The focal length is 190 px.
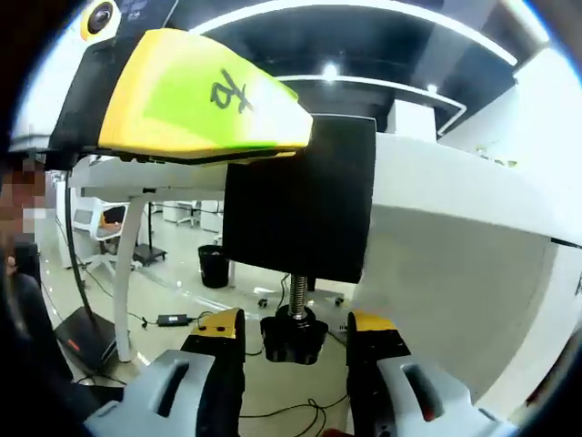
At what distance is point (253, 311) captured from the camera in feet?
3.569

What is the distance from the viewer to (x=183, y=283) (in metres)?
1.246

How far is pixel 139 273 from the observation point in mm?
1163

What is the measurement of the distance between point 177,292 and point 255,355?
77.2cm

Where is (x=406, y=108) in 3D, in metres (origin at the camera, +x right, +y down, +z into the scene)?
(1.801, -1.859, 2.488)

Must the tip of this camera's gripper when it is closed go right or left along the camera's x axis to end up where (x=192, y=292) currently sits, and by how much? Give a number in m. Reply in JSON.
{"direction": "left", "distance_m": 0.774}

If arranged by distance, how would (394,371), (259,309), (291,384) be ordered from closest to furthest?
(394,371) < (291,384) < (259,309)

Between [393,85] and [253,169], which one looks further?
[393,85]

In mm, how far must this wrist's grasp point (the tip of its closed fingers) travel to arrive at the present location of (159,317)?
1122

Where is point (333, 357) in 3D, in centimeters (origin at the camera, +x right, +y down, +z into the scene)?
(16.4, 66.4, 74.1)

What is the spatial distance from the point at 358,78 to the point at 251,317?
3353 mm

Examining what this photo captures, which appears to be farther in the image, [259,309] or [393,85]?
[393,85]

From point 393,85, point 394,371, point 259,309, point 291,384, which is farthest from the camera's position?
point 393,85

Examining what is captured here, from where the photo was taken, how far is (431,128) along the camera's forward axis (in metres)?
2.420

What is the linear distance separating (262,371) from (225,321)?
804 mm

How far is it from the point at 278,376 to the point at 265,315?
483 mm

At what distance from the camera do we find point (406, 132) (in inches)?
99.82

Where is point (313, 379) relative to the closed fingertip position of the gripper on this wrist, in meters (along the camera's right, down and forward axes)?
(0.048, 0.614, 0.470)

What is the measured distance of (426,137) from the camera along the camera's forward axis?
8.063ft

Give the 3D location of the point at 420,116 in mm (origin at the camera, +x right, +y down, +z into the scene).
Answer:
(2058, -1746, 2440)

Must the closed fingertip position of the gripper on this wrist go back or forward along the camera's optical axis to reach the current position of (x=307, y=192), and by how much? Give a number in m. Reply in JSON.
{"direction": "back", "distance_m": 0.067}

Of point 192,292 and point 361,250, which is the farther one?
point 192,292

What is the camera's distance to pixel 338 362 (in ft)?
2.303

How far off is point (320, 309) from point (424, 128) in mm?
3138

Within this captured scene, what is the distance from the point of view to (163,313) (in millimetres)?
823

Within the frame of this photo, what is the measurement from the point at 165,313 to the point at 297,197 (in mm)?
1241

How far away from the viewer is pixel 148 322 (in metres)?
0.694
